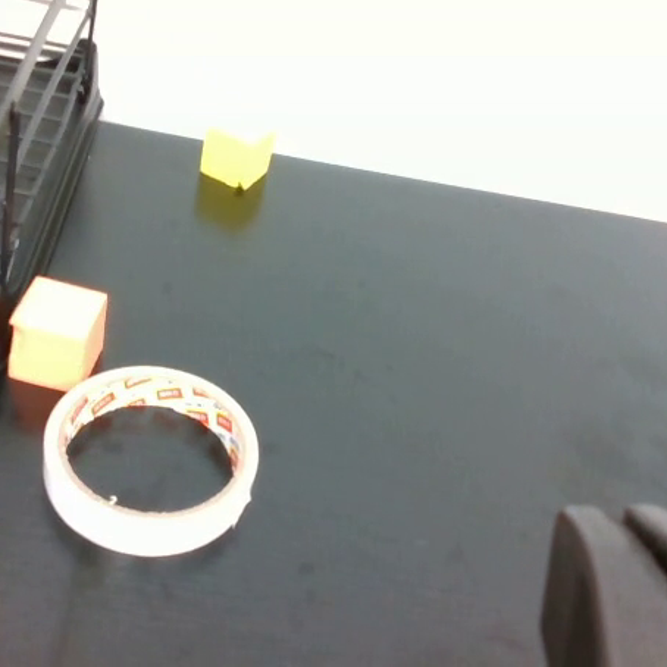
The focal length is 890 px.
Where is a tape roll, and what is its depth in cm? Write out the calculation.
Position in the image: (138, 534)
Edges: (44, 461), (257, 461)
Apparent size = 257 - 44 = 213 px
Actual size ≈ 9.3 cm
Depth = focal length * actual size / apparent size = 890 * 9.3 / 213 = 38.9 cm
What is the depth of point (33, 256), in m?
0.468
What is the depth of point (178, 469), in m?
0.408
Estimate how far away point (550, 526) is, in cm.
42.9
